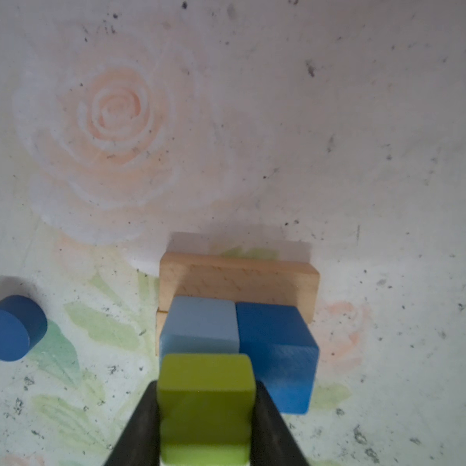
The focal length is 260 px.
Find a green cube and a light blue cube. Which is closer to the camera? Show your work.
Green cube: at (206, 387), depth ≈ 8.1 cm
Light blue cube: at (200, 323), depth ≈ 10.6 cm
Depths: 8.1 < 10.6
Closer: green cube
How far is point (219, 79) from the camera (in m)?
0.114
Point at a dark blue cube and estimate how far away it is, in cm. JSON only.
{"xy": [277, 346], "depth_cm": 9.8}
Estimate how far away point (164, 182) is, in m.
0.127
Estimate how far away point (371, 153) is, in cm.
11.9
